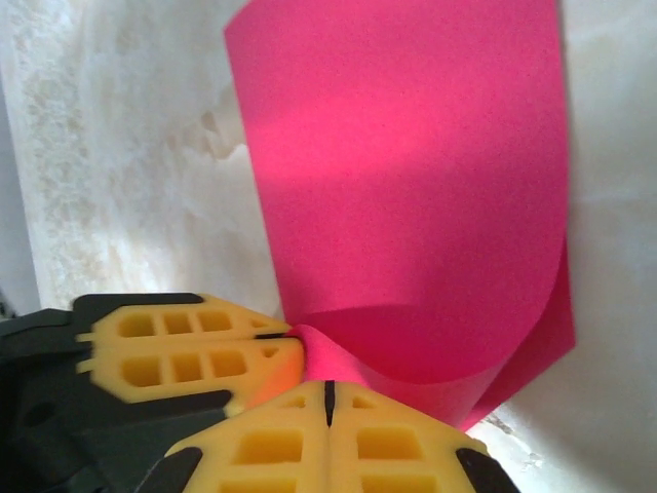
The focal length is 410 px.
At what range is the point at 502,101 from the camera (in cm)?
8.3

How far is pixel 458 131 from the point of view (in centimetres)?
9.1

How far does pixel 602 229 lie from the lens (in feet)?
0.243

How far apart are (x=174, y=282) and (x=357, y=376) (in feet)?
0.428

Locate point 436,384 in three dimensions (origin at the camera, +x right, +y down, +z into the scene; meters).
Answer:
(0.028, 0.035, 0.106)

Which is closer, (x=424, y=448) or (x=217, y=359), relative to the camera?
(x=424, y=448)

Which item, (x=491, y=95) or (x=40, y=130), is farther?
(x=40, y=130)

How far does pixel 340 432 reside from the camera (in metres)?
0.068

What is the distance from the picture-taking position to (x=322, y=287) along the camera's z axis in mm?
132

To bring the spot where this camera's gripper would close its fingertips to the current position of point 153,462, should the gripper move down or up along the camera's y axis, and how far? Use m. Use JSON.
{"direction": "down", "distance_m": 0.018}

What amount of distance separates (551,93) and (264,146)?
9.3 cm

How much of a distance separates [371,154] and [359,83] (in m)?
0.019

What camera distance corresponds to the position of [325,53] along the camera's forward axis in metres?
0.115

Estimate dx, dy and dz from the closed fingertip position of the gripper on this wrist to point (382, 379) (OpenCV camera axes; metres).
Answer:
(0.015, 0.003, 0.026)

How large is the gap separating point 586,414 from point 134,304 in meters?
0.126

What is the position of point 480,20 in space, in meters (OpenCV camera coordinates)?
(0.032, -0.048, 0.083)

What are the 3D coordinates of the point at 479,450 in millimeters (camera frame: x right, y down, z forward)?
(24, 31, 63)

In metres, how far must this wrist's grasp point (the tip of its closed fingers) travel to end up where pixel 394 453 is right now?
0.024

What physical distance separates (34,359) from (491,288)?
0.116m

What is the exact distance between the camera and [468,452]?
6.2 centimetres

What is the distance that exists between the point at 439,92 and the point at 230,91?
0.090 m

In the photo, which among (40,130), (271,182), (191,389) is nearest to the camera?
(191,389)

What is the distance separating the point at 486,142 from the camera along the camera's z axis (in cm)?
8.7

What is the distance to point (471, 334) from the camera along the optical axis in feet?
0.316

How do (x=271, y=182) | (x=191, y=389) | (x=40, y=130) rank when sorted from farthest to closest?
(x=40, y=130) > (x=271, y=182) > (x=191, y=389)

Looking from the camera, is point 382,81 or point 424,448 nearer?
point 424,448

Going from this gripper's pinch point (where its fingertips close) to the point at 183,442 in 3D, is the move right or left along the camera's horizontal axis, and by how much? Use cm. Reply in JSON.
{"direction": "left", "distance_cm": 2.5}
